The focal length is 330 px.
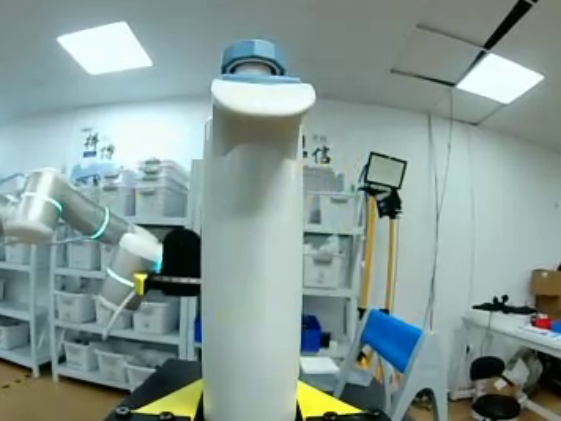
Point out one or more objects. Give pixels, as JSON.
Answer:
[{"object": "pipette", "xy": [252, 290]}]

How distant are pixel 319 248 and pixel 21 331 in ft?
9.407

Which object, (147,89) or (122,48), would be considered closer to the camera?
(122,48)

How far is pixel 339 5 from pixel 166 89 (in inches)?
69.93

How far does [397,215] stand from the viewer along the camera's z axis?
2.308 meters

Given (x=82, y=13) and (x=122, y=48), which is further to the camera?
(x=122, y=48)

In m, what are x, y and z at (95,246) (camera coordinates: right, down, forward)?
(-1.407, 0.239, 2.250)

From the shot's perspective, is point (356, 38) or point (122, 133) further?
point (122, 133)

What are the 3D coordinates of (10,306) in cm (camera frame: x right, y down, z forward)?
(-250.7, 79.4, 224.1)

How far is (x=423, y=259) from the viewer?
2.730 metres

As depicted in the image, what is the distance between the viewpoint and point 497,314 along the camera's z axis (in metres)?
2.050

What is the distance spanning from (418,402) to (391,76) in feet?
8.780

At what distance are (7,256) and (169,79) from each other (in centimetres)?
212.1

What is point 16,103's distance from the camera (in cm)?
260.8

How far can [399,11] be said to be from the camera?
1708mm

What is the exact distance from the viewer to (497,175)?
2.911 metres

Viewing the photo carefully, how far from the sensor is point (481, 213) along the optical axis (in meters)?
2.837

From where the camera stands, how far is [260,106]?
68 mm
